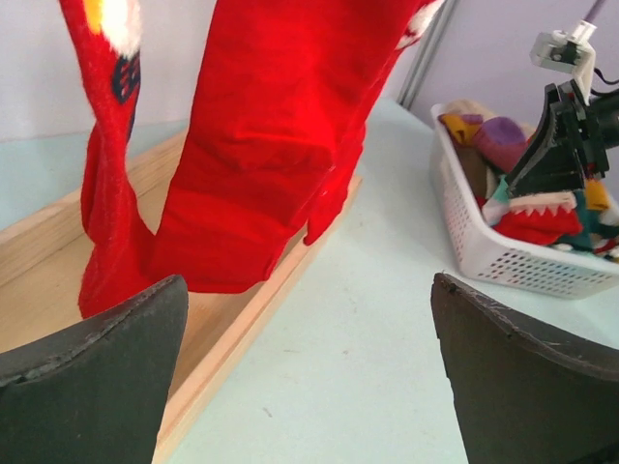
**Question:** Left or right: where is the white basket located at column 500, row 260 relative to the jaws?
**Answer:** Right.

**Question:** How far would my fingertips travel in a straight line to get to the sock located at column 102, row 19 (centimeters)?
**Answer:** Something like 9.9 centimetres.

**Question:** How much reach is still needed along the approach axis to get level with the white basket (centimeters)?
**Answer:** The white basket: 22.2 centimetres.

